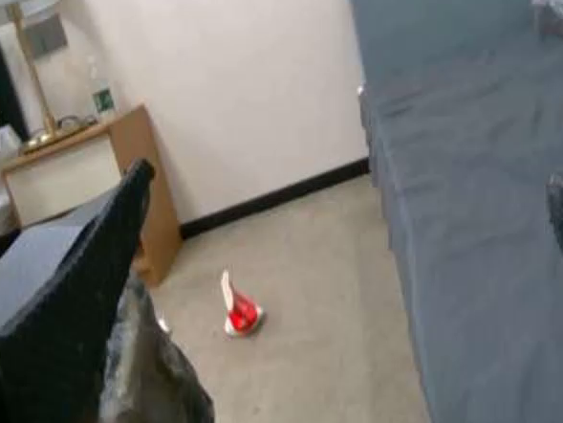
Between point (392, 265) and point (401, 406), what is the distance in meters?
0.403

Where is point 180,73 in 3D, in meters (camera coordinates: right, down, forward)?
(-0.350, -0.362, 1.648)

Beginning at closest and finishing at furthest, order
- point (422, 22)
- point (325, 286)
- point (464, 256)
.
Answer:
1. point (464, 256)
2. point (325, 286)
3. point (422, 22)

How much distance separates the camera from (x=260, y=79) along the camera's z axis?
64.45 inches

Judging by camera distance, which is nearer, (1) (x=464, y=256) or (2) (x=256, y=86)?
(1) (x=464, y=256)

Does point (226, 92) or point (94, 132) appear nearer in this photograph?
point (94, 132)

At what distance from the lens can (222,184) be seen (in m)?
1.759

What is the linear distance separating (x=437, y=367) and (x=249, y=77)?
1.375 metres

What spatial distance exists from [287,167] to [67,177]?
0.723 m

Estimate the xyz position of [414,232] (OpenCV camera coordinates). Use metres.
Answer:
(0.149, 0.017, 0.515)

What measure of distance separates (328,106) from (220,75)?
387 millimetres

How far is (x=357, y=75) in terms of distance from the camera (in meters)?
1.612

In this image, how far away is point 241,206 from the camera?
5.801 ft

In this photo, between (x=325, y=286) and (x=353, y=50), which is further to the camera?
(x=353, y=50)

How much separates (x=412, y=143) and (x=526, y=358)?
18.61 inches

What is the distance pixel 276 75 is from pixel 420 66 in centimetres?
54.5

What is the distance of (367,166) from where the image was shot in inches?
67.77

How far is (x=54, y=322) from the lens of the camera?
0.088 metres

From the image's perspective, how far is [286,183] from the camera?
5.718ft

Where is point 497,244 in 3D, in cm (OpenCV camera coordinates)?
(20.8, 2.4, 43.6)

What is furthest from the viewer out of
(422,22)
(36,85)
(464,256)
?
(36,85)

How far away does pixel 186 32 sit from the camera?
1608 mm

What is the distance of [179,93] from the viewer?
1668mm
